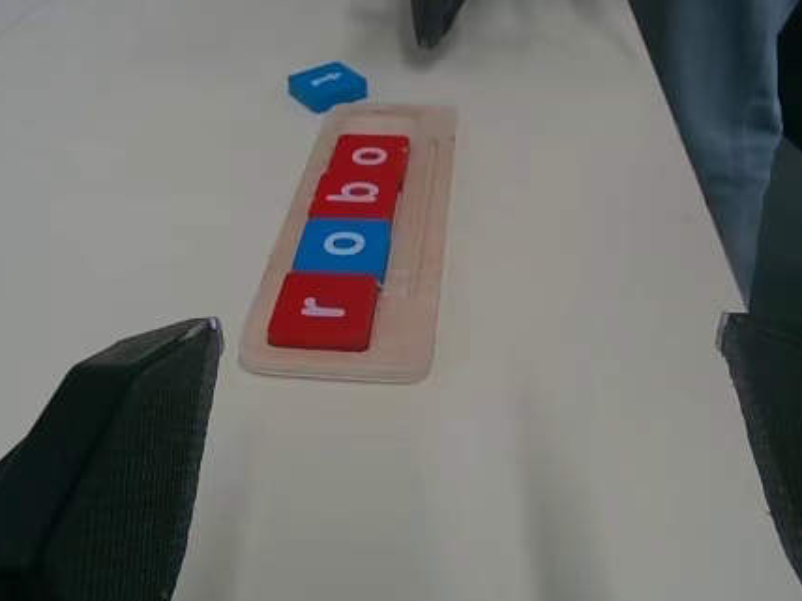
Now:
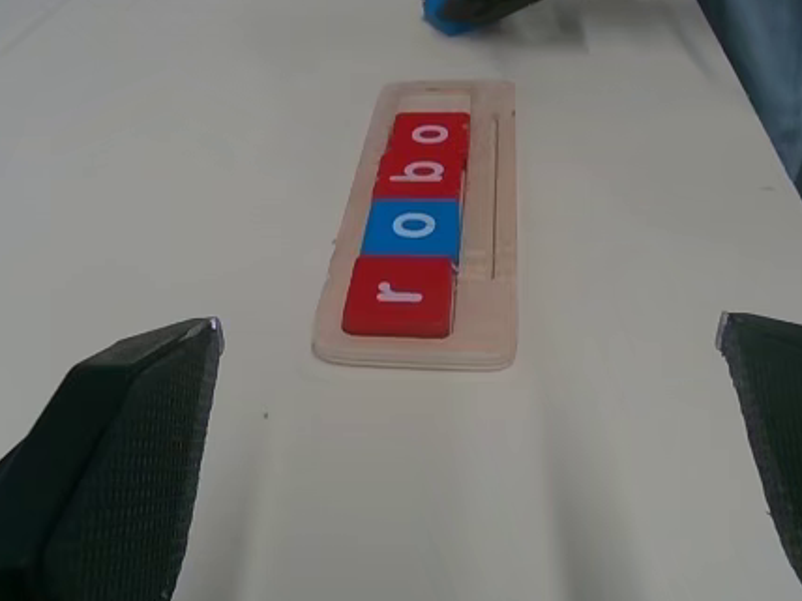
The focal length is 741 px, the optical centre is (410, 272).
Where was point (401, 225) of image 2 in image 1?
[332, 243]
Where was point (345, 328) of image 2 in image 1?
[270, 341]
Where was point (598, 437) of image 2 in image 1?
[500, 449]
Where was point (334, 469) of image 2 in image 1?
[249, 474]
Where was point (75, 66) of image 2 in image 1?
[35, 77]
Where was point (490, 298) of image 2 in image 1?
[410, 315]
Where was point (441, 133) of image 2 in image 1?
[380, 156]
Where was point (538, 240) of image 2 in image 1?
[465, 261]
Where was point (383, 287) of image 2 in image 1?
[308, 302]
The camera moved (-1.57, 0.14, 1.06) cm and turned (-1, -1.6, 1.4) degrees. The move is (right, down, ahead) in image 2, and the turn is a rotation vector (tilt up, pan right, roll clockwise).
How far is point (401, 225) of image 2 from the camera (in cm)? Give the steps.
Match in image 1: (332, 243)
Lens distortion: small
Corrected for the turn = (332, 243) rotated by (1, 1.6, -1.4) degrees = (352, 232)
Shift in x = 352 - 401 = -49 px
Pixels from centre = 352 - 410 = -58 px
Depth = (focal length × move right - pixels from centre × move ahead) / shift = (741 × (-1.57) - (-58) × 1.06) / (-49) = (-1163.37 - (-61.48)) / (-49) = -1101.89 / (-49) = 22.5 cm
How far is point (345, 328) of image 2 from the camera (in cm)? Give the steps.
Match in image 1: (270, 341)
Lens distortion: small
Corrected for the turn = (270, 341) rotated by (1, 1.6, -1.4) degrees = (293, 331)
Shift in x = 293 - 345 = -52 px
Pixels from centre = 293 - 410 = -117 px
Depth = (focal length × move right - pixels from centre × move ahead) / shift = (741 × (-1.57) - (-117) × 1.06) / (-52) = (-1163.37 - (-124.02)) / (-52) = -1039.35 / (-52) = 20.0 cm
